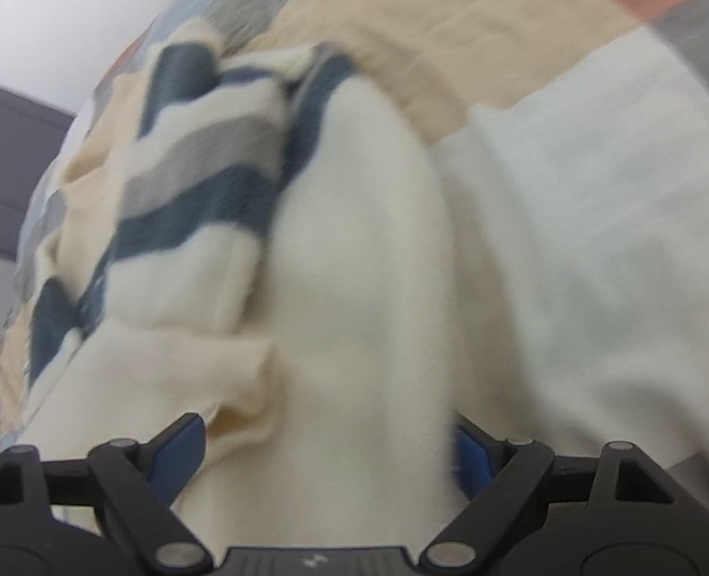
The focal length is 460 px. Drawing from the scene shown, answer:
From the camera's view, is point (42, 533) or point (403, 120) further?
point (403, 120)

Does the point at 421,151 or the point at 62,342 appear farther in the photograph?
the point at 62,342

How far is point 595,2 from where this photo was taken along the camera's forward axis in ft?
0.532

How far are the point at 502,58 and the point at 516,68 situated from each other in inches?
0.48

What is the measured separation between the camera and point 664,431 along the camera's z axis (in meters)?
0.113

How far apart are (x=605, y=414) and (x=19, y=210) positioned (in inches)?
74.83

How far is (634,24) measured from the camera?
0.483 feet

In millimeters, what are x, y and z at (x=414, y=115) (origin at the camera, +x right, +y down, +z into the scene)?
(31, -86, 220)

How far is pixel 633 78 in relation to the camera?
14.4 centimetres

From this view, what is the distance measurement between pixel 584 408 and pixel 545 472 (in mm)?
65

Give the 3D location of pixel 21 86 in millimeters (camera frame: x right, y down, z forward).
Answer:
(-939, -604, 991)

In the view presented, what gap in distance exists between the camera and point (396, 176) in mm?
188

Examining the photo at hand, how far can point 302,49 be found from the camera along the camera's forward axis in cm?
26.4

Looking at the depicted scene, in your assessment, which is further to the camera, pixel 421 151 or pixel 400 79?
pixel 400 79

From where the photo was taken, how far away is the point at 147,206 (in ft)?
0.934

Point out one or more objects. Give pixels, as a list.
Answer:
- sweater (354,275)

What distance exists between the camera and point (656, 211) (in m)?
0.130

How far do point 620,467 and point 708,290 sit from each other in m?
0.076
